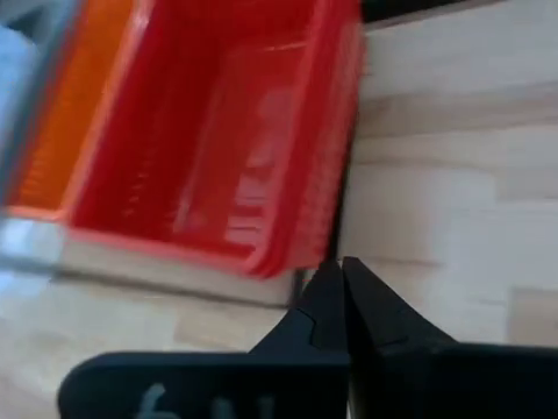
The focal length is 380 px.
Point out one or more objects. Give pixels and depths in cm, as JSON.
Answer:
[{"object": "red baskets", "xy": [222, 139], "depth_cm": 28.8}]

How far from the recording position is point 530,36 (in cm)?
21.4

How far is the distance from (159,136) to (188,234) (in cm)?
7.1

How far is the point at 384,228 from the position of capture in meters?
0.23

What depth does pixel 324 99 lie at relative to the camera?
0.20 m

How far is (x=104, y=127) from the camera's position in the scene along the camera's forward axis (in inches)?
9.04

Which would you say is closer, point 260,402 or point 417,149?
point 260,402

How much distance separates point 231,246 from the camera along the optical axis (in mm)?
257

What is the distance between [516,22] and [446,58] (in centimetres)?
4.3

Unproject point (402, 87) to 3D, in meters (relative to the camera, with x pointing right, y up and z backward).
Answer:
(0.083, 0.082, -0.249)

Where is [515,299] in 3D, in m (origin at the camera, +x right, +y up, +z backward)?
(0.117, -0.045, -0.179)

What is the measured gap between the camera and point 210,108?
301mm

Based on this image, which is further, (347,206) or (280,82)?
(280,82)

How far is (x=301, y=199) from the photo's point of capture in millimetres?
184

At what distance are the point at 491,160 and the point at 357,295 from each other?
0.17 m

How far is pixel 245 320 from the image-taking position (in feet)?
0.85

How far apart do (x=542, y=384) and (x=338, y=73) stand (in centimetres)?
20.2
